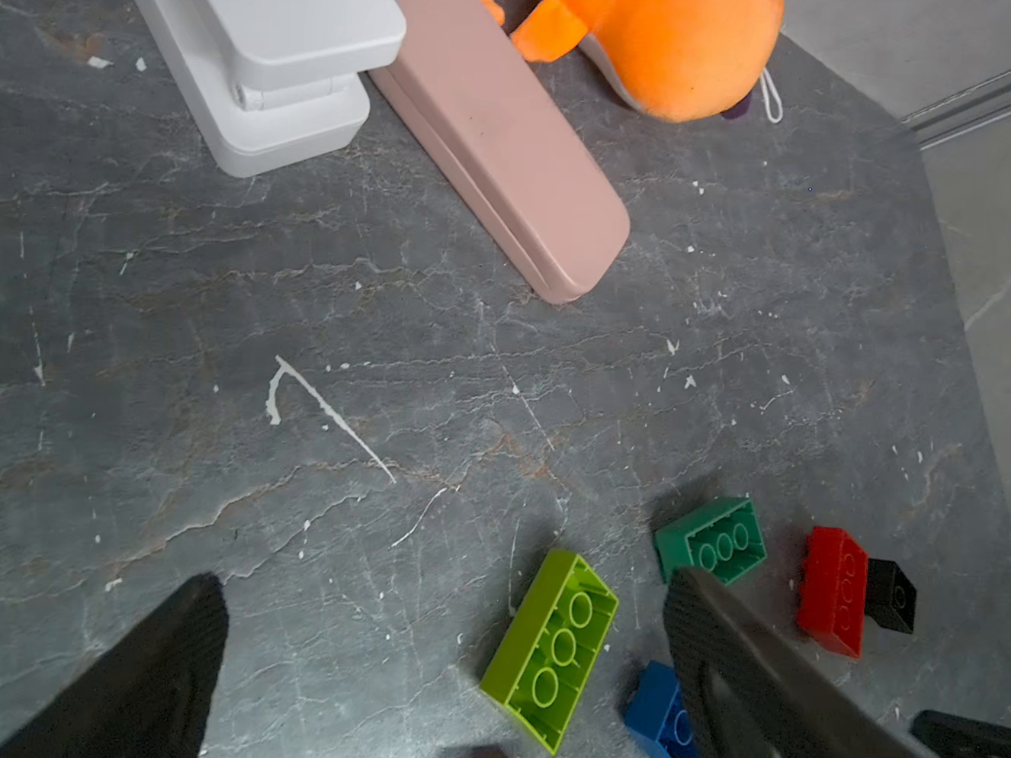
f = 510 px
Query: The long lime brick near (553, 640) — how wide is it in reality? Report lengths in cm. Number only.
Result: 4
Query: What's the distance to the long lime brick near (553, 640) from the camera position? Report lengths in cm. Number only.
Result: 21
